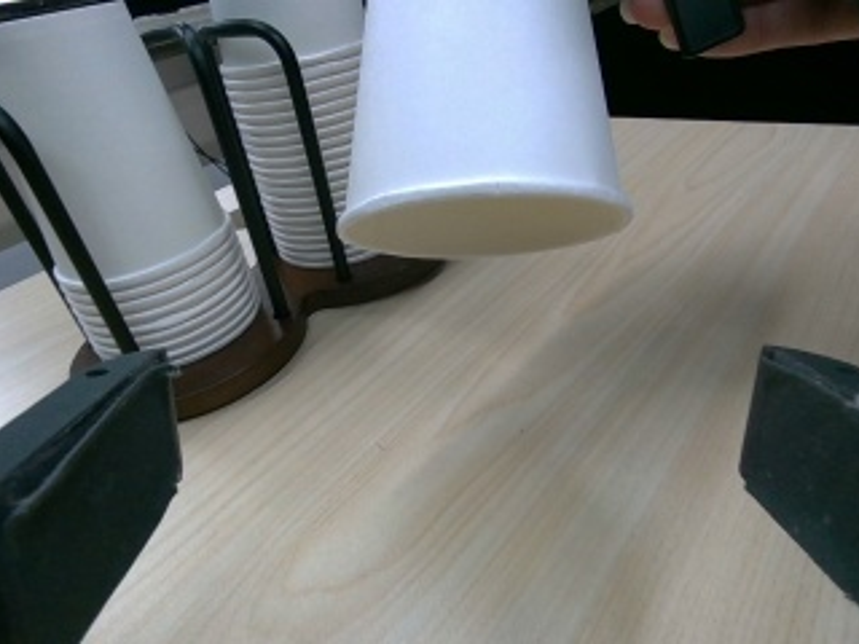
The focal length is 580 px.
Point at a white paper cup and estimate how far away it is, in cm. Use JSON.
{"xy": [481, 170], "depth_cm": 12.6}
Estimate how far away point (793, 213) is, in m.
0.293
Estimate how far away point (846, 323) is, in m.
0.217
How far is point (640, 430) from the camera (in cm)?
19.0
